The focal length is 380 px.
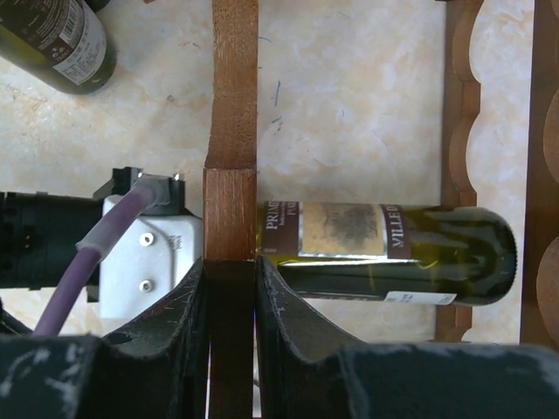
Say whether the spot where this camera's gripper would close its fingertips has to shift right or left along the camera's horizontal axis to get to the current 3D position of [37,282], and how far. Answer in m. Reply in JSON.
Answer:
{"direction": "left", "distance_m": 0.119}

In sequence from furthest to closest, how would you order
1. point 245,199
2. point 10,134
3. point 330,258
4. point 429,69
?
point 429,69
point 10,134
point 330,258
point 245,199

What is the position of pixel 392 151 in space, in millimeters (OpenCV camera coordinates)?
(111, -57, 385)

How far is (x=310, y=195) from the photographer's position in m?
0.378

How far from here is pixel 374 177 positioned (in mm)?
384

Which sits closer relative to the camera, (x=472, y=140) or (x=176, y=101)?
(x=176, y=101)

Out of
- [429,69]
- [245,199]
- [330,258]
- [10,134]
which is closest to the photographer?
[245,199]

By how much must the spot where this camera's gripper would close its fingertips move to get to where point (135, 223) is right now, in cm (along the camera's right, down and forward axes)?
(-4.5, -1.5, 1.1)

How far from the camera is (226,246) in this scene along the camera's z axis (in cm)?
11.9

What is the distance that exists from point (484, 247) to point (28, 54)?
0.340 meters

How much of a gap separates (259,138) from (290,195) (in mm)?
64

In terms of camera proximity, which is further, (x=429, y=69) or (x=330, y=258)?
(x=429, y=69)

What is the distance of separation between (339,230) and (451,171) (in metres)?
0.166

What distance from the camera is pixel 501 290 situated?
27.6 centimetres

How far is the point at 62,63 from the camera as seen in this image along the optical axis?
0.269 meters

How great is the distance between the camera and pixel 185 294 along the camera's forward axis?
0.329 ft

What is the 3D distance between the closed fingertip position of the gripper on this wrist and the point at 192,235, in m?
0.027

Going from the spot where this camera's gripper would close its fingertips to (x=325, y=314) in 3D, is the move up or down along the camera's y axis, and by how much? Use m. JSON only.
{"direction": "down", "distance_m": 0.084}

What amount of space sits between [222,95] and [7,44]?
19.5 cm

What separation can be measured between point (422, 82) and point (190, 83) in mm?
228

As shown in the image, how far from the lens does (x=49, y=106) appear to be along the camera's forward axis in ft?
1.133

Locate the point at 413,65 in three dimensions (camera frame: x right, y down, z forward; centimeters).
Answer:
(13.1, -14.2, 38.5)

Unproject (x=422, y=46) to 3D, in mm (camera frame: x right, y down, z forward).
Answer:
(140, -160, 385)

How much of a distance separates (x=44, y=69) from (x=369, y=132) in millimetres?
290

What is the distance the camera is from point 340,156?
379 mm

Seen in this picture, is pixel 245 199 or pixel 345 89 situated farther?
pixel 345 89

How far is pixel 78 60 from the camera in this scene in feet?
0.921
